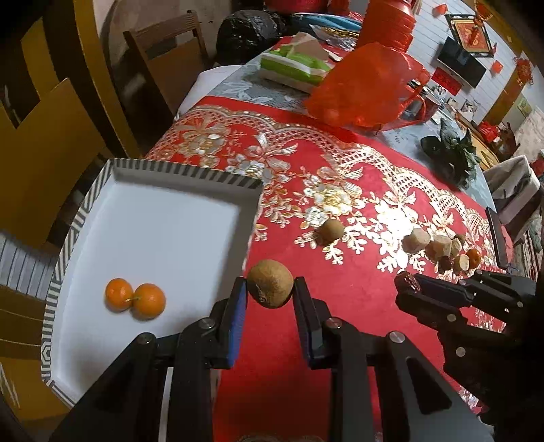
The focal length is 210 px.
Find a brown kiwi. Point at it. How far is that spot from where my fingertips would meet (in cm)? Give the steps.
Where the fingertips would meet: at (269, 283), depth ≈ 13.1 cm
Brown kiwi: at (270, 283), depth ≈ 10.7 cm
Ahead = object depth - fingertip depth = 10.7 - 13.1 = -2.4 cm
Right of the fingertips ≈ 0.0 cm
Down from the fingertips ≈ -0.6 cm
Distance = √(ahead² + right² + down²) = √((-2.4)² + 0.0² + (-0.6)²) = 2.5 cm
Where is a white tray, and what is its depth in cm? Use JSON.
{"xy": [190, 177], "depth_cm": 23.0}
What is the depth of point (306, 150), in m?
0.30
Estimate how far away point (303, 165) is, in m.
0.28
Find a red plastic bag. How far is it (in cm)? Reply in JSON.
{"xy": [367, 88], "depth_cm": 25.3}
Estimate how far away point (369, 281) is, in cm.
21.9
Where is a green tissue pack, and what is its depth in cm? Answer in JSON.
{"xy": [292, 68], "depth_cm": 34.3}
